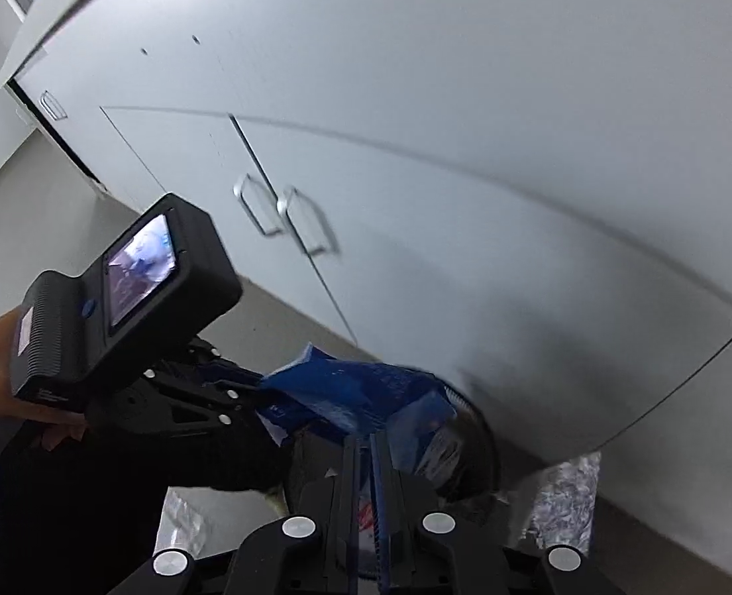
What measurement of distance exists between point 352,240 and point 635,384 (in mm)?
291

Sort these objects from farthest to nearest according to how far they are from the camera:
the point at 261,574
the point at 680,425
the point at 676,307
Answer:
the point at 680,425
the point at 676,307
the point at 261,574

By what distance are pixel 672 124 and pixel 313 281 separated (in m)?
0.537

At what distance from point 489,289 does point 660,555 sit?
0.625 metres

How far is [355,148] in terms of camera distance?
26.6 cm

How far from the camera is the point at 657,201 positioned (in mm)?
138

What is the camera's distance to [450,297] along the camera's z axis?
36.7 centimetres

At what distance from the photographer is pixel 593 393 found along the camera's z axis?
320 millimetres

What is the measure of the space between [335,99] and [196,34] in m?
0.122

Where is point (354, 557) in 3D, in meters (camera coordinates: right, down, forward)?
(-0.002, 0.050, 0.068)

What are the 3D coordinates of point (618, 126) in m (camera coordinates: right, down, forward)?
(0.096, -0.068, 0.125)

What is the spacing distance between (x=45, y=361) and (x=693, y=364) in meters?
0.348

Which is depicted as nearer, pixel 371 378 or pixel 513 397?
pixel 371 378

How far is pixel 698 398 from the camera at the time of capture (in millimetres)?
208

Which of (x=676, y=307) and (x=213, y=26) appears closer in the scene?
(x=676, y=307)

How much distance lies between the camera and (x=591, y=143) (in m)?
0.142

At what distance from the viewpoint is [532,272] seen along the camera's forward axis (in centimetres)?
25.4

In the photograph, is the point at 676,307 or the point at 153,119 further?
the point at 153,119

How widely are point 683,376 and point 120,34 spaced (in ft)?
1.737

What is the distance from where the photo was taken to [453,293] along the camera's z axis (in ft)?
1.181

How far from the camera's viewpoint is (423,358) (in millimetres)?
586

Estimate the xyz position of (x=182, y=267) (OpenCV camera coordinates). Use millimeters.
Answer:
(-73, -13, 152)

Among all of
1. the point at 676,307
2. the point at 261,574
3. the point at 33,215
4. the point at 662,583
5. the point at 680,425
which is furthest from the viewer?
the point at 33,215
